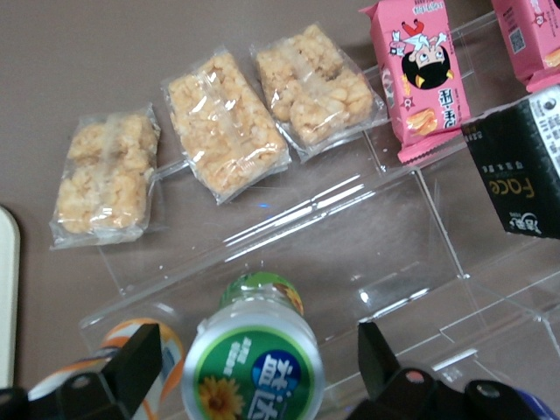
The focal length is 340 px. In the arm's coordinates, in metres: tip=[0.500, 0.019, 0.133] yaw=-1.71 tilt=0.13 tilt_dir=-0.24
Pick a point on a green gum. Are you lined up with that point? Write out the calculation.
Green gum: pixel (254, 372)
Spot straight below the gripper: (262, 326)
Error right in the image ≈ -0.002 m
Error up in the image ≈ -0.007 m
Image right, in the arm's axes = (cos(yaw), sin(yaw)) = (cos(-1.71), sin(-1.71)) = (-0.139, -0.990)
Image up, in the arm's axes = (-sin(yaw), cos(yaw)) = (0.990, -0.139)
Move = error right * image right + error up * image up = -0.002 * (-0.139, -0.990) + (-0.007) * (0.990, -0.139) = (-0.007, 0.003) m
Target = tip + move = (0.500, 0.019) + (-0.007, 0.003) = (0.493, 0.022) m
Length of the move = sqrt((-0.007)^2 + 0.003^2) = 0.008 m
Lined up (within 0.02 m)? 0.008 < 0.02, so yes
